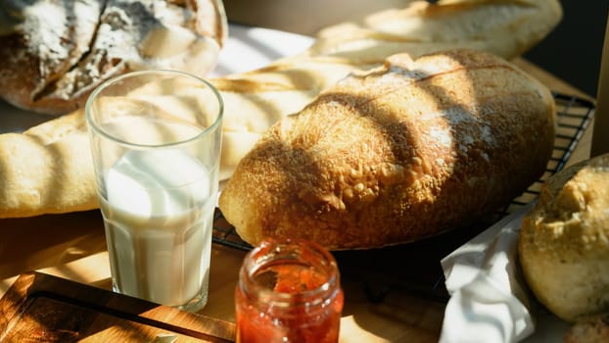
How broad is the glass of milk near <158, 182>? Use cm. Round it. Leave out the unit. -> 7
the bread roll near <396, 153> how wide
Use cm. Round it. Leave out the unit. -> 11
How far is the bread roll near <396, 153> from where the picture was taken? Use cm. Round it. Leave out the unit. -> 94
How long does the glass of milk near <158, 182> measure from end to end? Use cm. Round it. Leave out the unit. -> 15
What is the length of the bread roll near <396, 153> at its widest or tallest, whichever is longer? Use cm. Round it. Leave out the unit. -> 23
